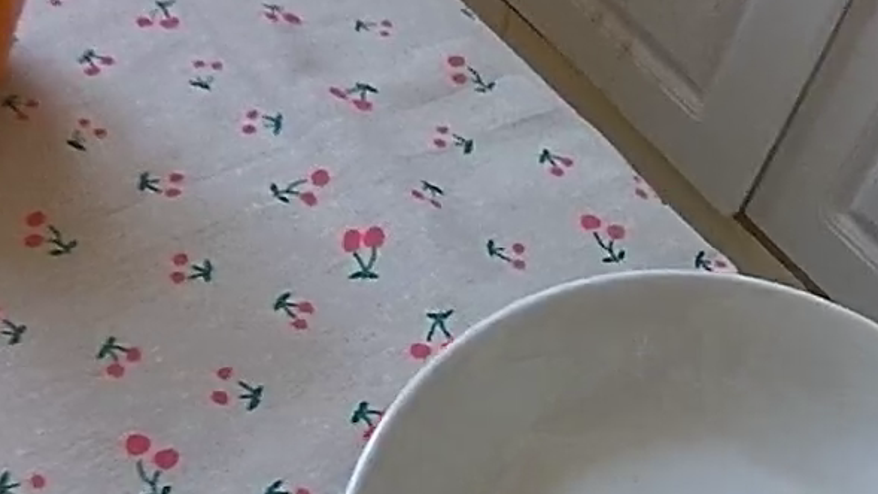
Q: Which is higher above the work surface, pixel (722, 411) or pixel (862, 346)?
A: pixel (862, 346)
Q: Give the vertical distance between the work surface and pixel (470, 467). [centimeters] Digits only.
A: 2.2
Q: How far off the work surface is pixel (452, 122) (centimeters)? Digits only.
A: 0.0
